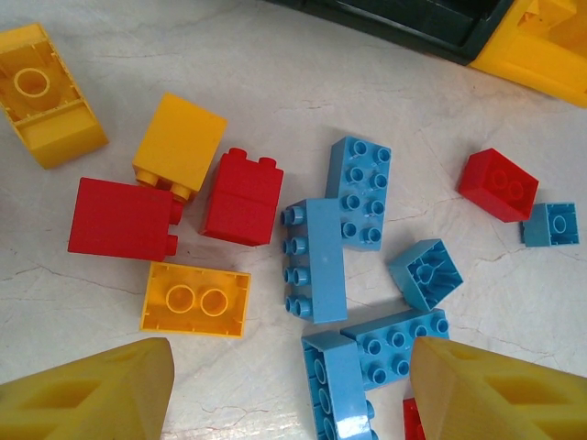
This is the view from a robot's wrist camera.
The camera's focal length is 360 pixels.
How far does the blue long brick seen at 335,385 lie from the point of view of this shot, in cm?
18 centimetres
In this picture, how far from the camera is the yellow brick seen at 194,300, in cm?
17 centimetres
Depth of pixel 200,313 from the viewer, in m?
0.17 metres
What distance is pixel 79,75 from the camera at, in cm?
18 centimetres
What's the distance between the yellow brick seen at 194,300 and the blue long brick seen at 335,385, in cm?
8 centimetres
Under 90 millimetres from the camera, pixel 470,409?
yep
